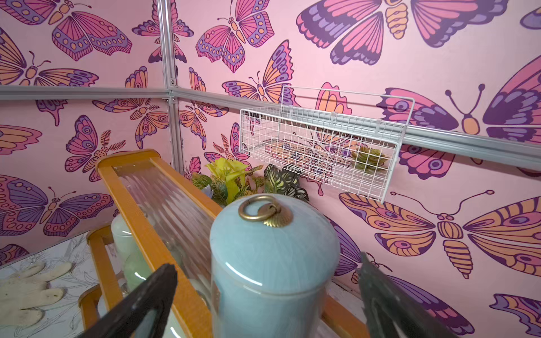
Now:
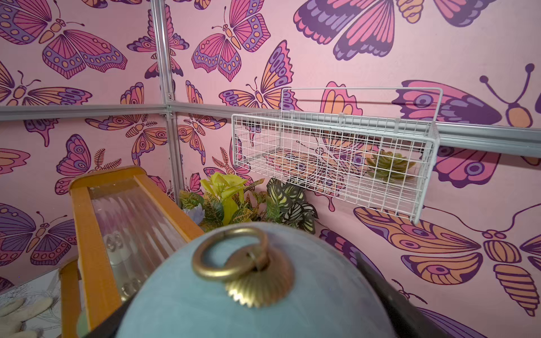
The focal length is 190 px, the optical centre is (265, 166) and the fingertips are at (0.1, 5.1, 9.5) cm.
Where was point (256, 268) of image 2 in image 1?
[276, 212]
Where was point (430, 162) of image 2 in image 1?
[393, 160]
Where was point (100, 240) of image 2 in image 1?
[137, 208]
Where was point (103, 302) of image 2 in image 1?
[157, 251]
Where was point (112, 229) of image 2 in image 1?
[141, 202]
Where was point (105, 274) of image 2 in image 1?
[150, 232]
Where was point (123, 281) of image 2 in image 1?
[160, 239]
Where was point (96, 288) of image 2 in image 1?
[147, 241]
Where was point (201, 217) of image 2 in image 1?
[210, 195]
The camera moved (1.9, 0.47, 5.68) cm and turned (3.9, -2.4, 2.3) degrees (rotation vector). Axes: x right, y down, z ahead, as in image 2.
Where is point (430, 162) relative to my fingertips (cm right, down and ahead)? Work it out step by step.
Match in image 1: (393, 160)
Lens distortion: small
Without the rotation = (393, 160) rotated by (-3.9, 2.4, -2.3) degrees = (405, 168)
Parallax in x = 405 − 430 = -25 px
Pixels from centre = 405 − 265 = 140 px
Depth = (focal length × move right − pixels from centre × move ahead) ÷ parallax = (190 × 1.9 − 140 × 5.68) ÷ (-25) = (361 − 795.2) ÷ (-25) = -434.2 ÷ (-25) = 17.4 cm
Right of the camera = (x − centre x) × depth ÷ focal length = (430 − 265) × 17.4 ÷ 190 = 15.1 cm
Down from the camera = (y − centre y) × depth ÷ focal length = (162 − 166) × 17.4 ÷ 190 = -0.4 cm
From the fingertips = (right, down, depth) − fingertips = (15.1, -0.4, 17.4) − (0.1, 5.1, 9.5) = (15.0, -5.5, 7.9) cm
If I closed now, would that point be between the fingertips? no
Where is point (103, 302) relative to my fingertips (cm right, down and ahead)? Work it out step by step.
Match in image 1: (157, 251)
Lens distortion: small
Without the rotation = (157, 251) rotated by (-3.9, 2.4, -2.3) degrees = (168, 269)
Parallax in x = 168 − 103 = 65 px
Pixels from centre = 168 − 265 = -97 px
Depth = (focal length × move right − pixels from centre × move ahead) ÷ parallax = (190 × 1.9 − (-97) × 5.68) ÷ 65 = (361 − (-550.96)) ÷ 65 = 911.96 ÷ 65 = 14.0 cm
Right of the camera ≈ -12.0 cm
Down from the camera ≈ 9.4 cm
From the fingertips = (right, down, depth) − fingertips = (-12.0, 9.4, 14.0) − (0.1, 5.1, 9.5) = (-12.1, 4.3, 4.5) cm
If I closed now, would that point be between the fingertips? no
